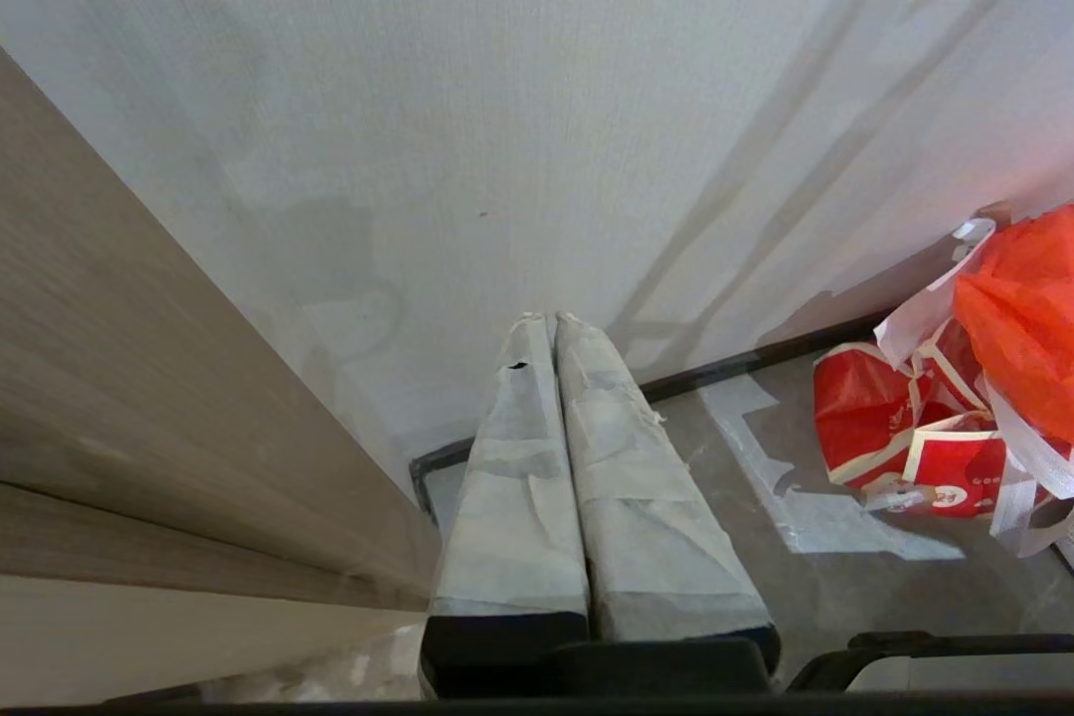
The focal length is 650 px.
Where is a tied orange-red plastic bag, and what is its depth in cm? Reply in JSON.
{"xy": [1043, 299], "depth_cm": 44.8}
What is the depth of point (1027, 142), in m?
0.45
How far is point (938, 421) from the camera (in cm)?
56.9
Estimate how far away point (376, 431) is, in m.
0.57
